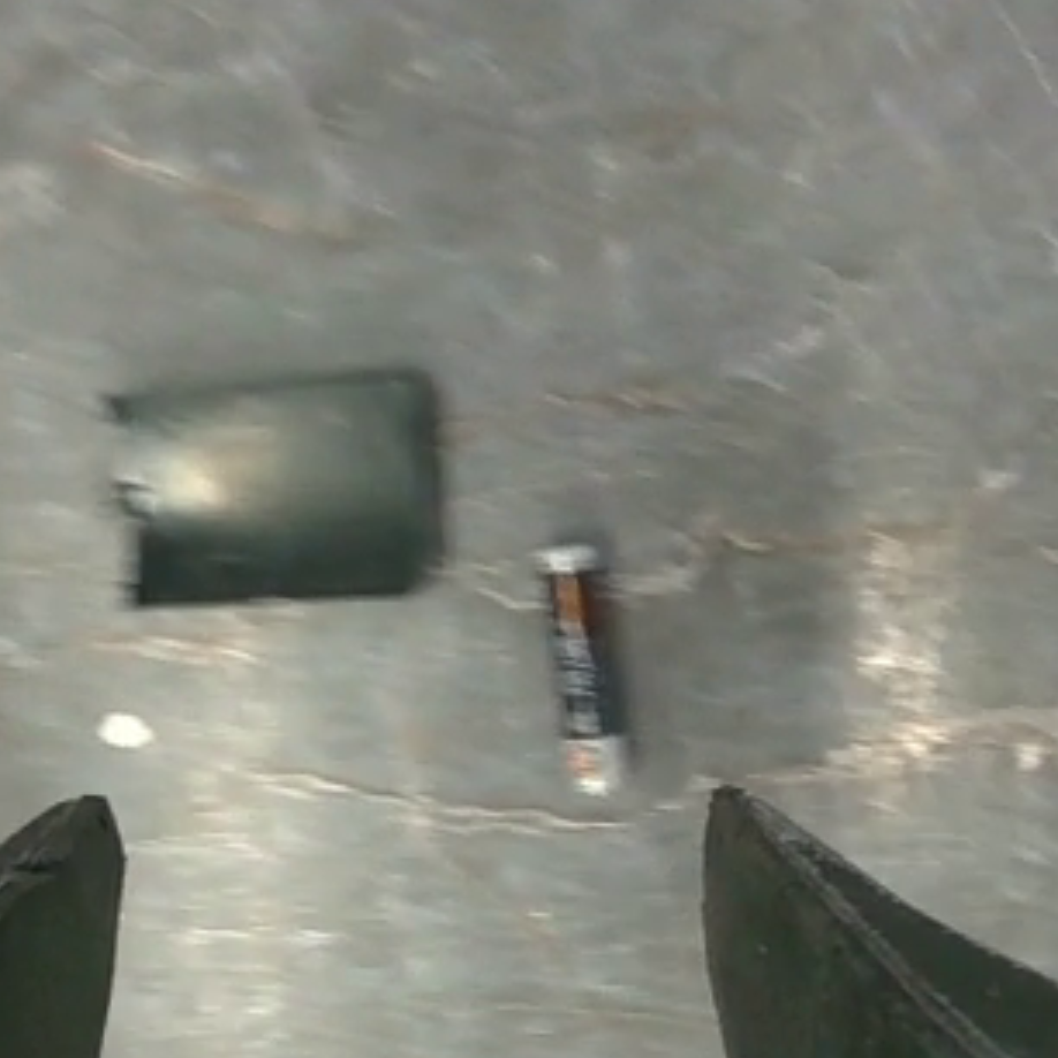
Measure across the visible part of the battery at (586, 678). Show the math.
Physical size ≈ 4.4 cm
Edge pixels: (569, 543), (602, 793)
Size in pixels = √((602 - 569)² + (793 - 543)²) = 252 px
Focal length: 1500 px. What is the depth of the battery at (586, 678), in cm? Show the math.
Depth = focal length · physical size / size in pixels = 1500 · 4.4 / 252 = 26.2 cm
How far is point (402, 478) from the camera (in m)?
0.26
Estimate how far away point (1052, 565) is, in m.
0.24
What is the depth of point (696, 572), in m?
0.25
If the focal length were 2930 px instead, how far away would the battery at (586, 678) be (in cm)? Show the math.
Depth = focal length · physical size / size in pixels = 2930 · 4.4 / 252 = 51.2 cm
